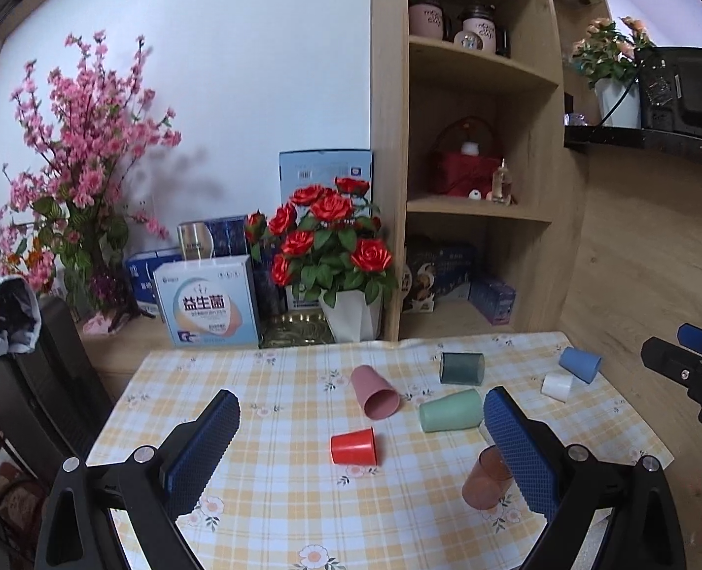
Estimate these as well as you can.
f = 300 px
Query: Can you estimate how far pixel column 379, row 463 is from pixel column 593, row 387 in cm?
Result: They're about 57.3 cm apart.
Query: Can you estimate how far pixel column 301, row 167 is from pixel column 467, row 500 in cm?
Result: They're about 88.8 cm apart.
Query: Can you estimate how far pixel column 411, row 363 is from pixel column 170, row 180 in cm?
Result: They're about 96.9 cm apart.
Query: Give me the depth of pixel column 411, row 363. I need it in cm.
Result: It's 68.7 cm away.
